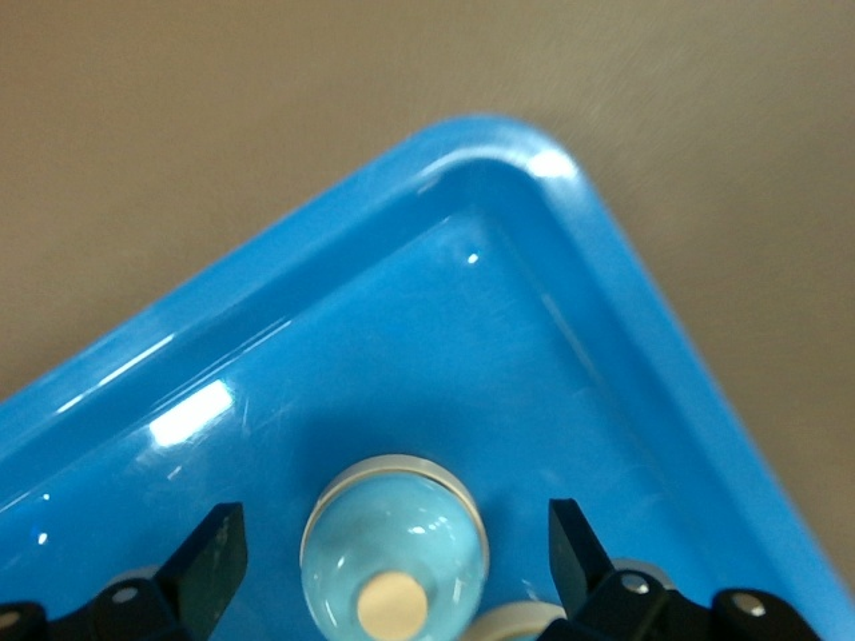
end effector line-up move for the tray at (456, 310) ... right 2.0 centimeters and up 6.1 centimeters
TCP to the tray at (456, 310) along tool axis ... 2.9 centimeters
